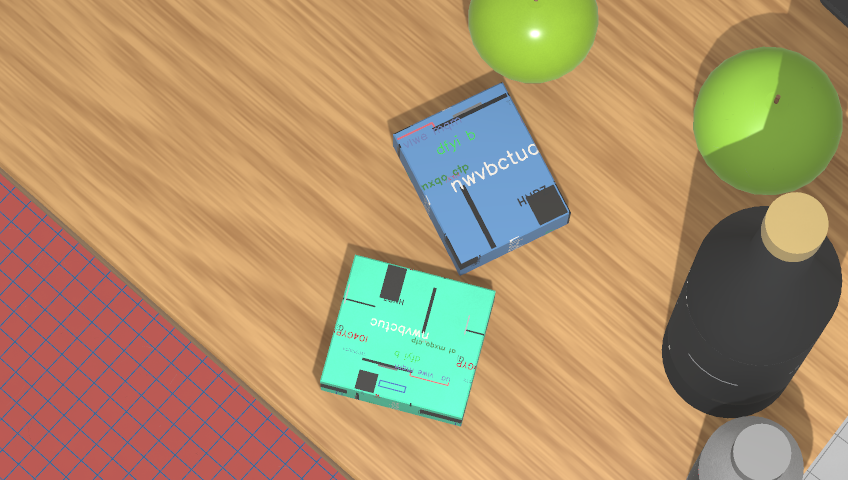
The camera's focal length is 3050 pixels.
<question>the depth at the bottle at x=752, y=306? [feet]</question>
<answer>5.0 feet.</answer>
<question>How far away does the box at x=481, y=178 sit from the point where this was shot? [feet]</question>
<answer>5.7 feet.</answer>
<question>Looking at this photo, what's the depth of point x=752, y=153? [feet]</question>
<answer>5.5 feet.</answer>
